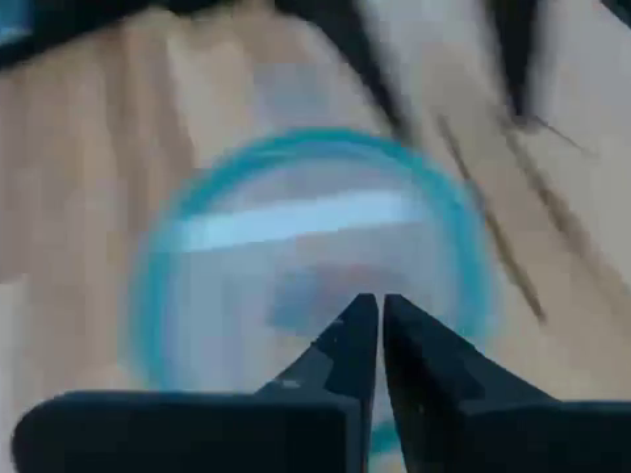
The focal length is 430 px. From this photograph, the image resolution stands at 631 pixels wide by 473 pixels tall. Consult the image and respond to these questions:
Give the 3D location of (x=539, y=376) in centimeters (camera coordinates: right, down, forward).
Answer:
(10.5, 6.6, 19.2)

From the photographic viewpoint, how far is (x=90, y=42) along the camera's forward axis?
420 millimetres

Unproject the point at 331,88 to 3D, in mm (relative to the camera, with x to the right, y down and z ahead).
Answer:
(12, -107, 309)

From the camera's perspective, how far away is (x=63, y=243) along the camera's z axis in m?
0.32

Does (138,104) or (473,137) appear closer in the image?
(473,137)

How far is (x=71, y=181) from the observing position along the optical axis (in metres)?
0.34

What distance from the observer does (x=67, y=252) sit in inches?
12.29

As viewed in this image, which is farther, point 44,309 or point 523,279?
point 44,309

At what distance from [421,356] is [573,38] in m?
0.30

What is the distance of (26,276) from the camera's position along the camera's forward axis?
0.31 meters

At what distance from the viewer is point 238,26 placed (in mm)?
372

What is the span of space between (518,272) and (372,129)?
13.1 centimetres

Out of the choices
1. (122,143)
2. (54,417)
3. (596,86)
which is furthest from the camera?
(122,143)

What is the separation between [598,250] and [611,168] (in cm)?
5.3

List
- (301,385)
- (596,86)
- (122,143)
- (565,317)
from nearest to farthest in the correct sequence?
(301,385), (565,317), (596,86), (122,143)

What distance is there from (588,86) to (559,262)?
0.413 feet

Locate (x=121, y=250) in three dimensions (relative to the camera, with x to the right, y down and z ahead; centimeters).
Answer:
(-13.2, 0.9, 29.8)

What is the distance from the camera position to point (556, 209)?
0.22 m

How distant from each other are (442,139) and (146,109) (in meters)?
0.24

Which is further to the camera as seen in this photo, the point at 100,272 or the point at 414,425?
the point at 100,272

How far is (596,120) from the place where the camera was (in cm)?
24.5

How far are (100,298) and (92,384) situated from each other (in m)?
0.06

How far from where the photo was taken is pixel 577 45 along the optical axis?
27.3cm
